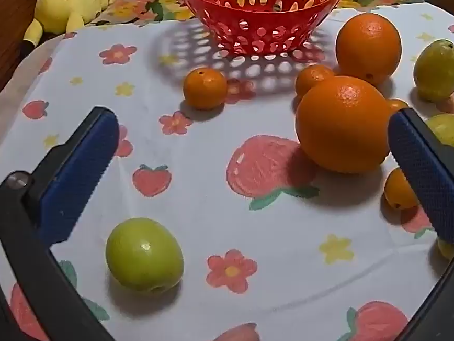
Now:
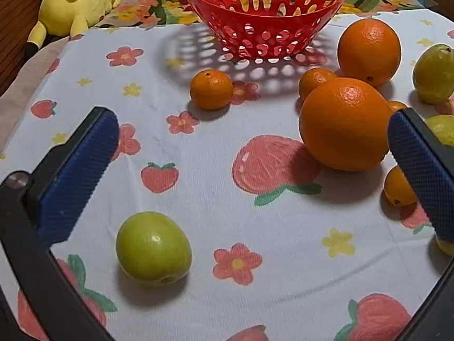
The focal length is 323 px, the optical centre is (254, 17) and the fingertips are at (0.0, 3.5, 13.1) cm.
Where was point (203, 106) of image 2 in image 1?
[196, 106]
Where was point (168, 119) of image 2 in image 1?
[161, 119]
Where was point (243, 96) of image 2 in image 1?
[238, 95]
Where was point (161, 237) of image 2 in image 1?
[151, 245]
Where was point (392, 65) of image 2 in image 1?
[391, 61]
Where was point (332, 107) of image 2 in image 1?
[330, 106]
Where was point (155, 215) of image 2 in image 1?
[146, 221]
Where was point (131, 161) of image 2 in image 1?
[122, 163]
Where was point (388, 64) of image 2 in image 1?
[388, 61]
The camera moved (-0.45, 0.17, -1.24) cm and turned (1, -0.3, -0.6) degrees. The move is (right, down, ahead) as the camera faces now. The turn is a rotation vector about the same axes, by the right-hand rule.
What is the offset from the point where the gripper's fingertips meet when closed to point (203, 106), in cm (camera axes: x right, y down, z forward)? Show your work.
In image 1: (196, 106)
Lens distortion: small
With the camera's turn undone = (196, 106) rotated by (-1, 0.3, 0.6) degrees = (196, 111)
Disparity in x = 196 − 203 = -7 px, too small to triangulate
Depth by eye ≈ 32.6 cm
Right of the camera ≈ -5.4 cm
Down from the camera ≈ 9.4 cm
From the fingertips = (right, down, depth) − fingertips = (-5.4, 9.4, 32.6) − (0.0, 3.5, 13.1) = (-5.4, 5.9, 19.5) cm
Between the fingers? no
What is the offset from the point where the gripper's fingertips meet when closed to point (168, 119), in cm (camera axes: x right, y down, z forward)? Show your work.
In image 1: (161, 119)
Lens distortion: small
With the camera's turn undone = (161, 119) rotated by (-1, 0.3, 0.6) degrees = (161, 124)
Disparity in x = 161 − 168 = -7 px, too small to triangulate
Depth by eye ≈ 32.1 cm
Right of the camera ≈ -9.2 cm
Down from the camera ≈ 10.9 cm
From the fingertips = (right, down, depth) − fingertips = (-9.2, 10.9, 32.1) − (0.0, 3.5, 13.1) = (-9.2, 7.4, 19.0) cm
Between the fingers? no
